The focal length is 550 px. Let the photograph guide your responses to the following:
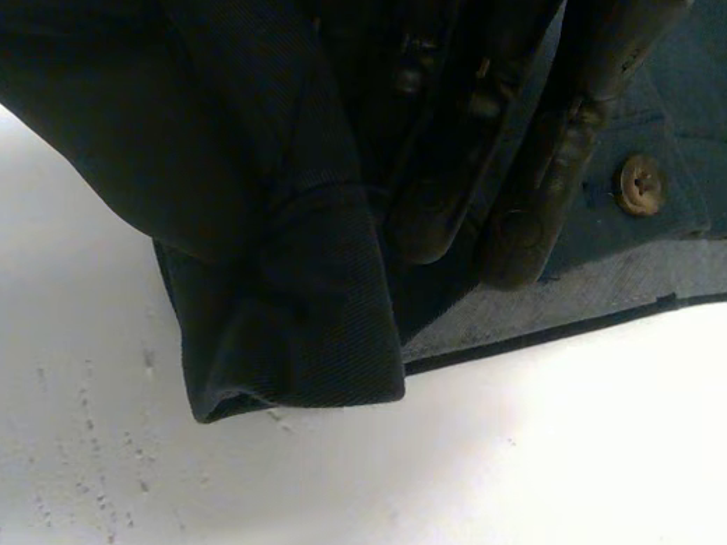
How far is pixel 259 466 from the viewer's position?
5.04 inches

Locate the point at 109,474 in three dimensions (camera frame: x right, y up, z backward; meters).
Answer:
(-0.055, -0.044, -0.117)

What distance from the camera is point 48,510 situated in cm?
11.2

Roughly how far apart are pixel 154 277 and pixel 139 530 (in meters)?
0.06

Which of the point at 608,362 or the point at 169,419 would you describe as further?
the point at 608,362

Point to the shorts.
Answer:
[276, 224]

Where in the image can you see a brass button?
(641, 186)

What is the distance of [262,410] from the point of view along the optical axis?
0.422 ft

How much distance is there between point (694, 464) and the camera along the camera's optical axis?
18.0 cm

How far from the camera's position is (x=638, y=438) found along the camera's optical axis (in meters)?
0.17

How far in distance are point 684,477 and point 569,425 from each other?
0.05 meters

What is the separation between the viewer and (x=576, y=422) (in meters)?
0.17

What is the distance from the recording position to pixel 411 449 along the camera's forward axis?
5.71 inches

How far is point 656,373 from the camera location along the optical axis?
0.589 feet

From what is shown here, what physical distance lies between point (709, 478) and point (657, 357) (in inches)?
1.70

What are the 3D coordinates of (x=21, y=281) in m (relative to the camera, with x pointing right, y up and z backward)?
(-0.074, -0.002, -0.116)

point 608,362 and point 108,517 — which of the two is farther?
point 608,362

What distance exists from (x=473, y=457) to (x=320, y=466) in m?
0.04
